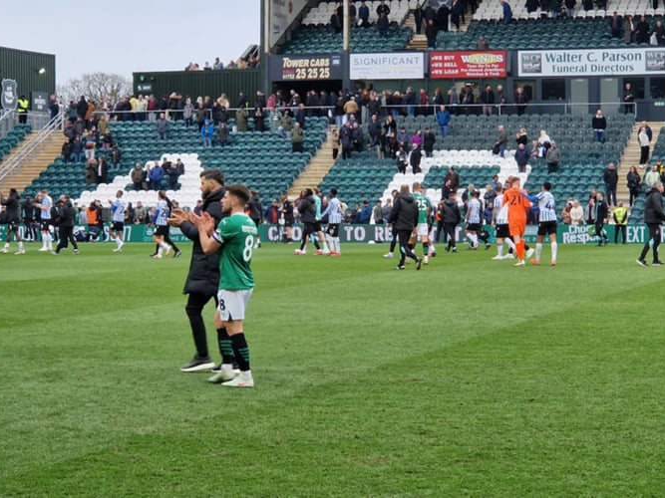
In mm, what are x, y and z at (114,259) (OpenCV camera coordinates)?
(-5639, 270, 32940)

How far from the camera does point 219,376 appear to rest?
1115 cm

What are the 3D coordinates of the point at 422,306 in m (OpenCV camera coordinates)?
(1.27, 0.81, 18.09)

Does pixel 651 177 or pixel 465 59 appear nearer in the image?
pixel 651 177

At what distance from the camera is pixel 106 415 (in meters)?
9.40

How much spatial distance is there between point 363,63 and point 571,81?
922 centimetres

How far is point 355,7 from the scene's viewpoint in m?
61.3

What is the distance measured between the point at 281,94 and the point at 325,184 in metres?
9.55

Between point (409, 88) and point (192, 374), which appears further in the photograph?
point (409, 88)

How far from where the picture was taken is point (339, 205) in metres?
37.7

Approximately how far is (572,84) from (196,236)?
4440cm

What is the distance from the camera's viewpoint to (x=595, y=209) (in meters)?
42.6

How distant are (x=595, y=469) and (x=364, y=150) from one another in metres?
45.5

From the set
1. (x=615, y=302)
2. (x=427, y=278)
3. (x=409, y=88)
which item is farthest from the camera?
(x=409, y=88)

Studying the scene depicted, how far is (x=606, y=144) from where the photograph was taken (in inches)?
1952

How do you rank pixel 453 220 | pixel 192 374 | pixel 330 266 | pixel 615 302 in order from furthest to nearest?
1. pixel 453 220
2. pixel 330 266
3. pixel 615 302
4. pixel 192 374

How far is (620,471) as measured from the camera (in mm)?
7519

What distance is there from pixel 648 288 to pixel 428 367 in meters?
10.00

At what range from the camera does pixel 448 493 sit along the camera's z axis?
7.05m

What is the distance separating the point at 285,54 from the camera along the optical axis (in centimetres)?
5859

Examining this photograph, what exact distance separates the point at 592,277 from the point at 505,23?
3547 centimetres

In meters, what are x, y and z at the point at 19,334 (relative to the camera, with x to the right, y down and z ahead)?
(-3.63, 0.99, 14.78)

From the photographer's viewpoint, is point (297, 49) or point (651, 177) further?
point (297, 49)
